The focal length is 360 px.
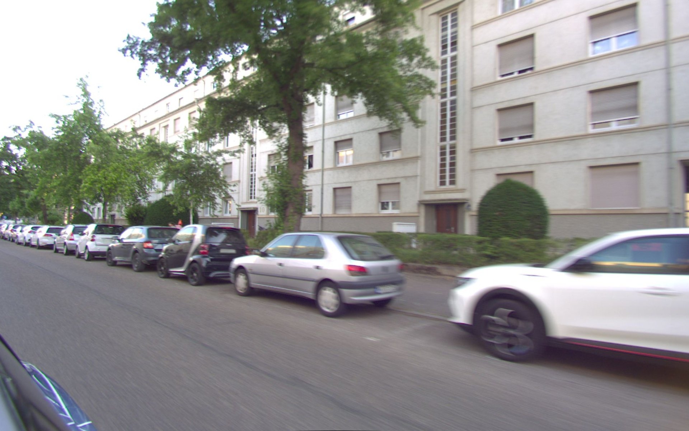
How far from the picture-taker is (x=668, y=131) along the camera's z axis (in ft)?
41.8

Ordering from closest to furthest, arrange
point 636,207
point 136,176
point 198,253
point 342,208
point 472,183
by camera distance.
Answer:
1. point 198,253
2. point 636,207
3. point 472,183
4. point 342,208
5. point 136,176

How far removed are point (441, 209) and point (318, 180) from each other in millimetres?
8965

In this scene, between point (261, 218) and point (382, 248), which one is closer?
point (382, 248)

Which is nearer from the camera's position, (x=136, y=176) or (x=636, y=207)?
(x=636, y=207)

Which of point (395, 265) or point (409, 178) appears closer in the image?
point (395, 265)

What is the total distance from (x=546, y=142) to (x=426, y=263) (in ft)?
28.6

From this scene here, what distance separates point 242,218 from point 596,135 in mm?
25019

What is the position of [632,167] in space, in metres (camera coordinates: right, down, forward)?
(11.09, -1.70, 13.53)

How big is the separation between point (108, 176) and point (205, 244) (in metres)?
22.5

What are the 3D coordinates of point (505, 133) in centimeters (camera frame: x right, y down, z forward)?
(774, -366, 1665)

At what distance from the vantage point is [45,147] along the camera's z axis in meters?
28.7

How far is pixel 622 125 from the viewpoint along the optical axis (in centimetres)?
1383

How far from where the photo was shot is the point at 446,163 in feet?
61.5

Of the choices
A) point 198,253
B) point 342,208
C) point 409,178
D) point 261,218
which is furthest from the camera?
point 261,218

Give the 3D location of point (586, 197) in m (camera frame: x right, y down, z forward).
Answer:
(9.90, -0.67, 14.32)

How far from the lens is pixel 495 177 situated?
16.7 metres

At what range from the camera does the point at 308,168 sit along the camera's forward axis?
13732 mm

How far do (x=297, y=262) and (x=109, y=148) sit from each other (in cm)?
2821

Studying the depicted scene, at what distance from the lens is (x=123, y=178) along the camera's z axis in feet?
88.7

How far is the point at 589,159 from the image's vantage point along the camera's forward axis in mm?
14278

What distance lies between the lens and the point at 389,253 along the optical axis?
21.4 feet

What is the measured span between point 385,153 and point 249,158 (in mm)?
14212
